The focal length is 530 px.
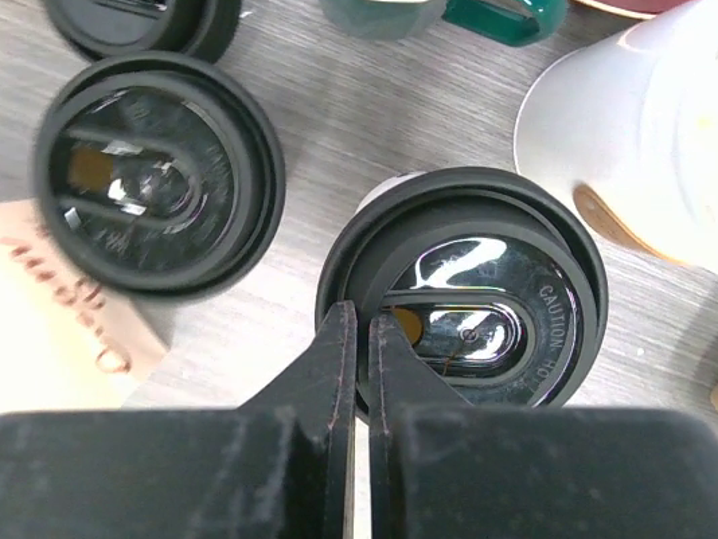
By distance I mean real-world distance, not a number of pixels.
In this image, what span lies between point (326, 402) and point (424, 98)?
0.241m

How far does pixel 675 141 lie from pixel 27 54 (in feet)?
1.011

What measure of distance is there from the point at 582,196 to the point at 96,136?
0.191 meters

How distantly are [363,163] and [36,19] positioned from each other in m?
0.187

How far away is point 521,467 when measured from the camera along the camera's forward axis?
0.032 meters

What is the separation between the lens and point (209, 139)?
17.3cm

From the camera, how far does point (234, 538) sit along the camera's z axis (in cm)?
3.0

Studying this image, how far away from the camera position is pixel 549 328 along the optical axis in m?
0.146

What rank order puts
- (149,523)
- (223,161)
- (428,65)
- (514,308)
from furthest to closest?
(428,65) > (223,161) > (514,308) > (149,523)

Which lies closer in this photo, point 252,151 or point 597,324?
point 597,324

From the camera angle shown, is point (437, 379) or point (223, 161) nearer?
point (437, 379)

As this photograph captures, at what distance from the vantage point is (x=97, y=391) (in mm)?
251

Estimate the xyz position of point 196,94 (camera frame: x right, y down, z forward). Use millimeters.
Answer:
(-52, -56, 170)

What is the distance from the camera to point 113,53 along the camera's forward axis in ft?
0.791

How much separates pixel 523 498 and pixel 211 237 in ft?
0.532

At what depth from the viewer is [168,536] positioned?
0.030 m

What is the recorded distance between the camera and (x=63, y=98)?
17.8 centimetres

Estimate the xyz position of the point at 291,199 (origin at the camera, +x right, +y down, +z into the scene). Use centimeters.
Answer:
(-3.8, -4.0, 29.9)

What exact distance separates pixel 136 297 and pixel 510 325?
5.13 inches

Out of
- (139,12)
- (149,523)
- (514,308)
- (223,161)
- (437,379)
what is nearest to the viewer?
(149,523)

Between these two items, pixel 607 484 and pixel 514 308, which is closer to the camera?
pixel 607 484

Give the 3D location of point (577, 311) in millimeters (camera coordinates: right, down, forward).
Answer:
(60, 11, 143)

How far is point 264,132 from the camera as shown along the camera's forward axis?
0.184 m
